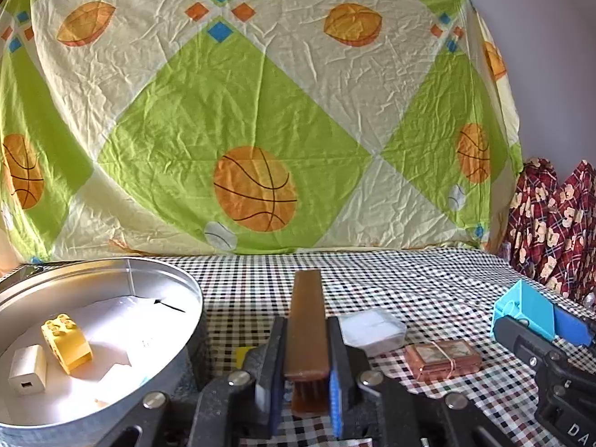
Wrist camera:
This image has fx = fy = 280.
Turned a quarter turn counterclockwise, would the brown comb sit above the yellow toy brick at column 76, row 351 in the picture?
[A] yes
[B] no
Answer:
A
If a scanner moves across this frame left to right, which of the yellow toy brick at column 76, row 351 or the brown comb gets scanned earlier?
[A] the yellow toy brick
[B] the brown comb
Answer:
A
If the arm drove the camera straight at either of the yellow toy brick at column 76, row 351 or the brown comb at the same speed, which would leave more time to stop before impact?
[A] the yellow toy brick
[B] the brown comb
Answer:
A
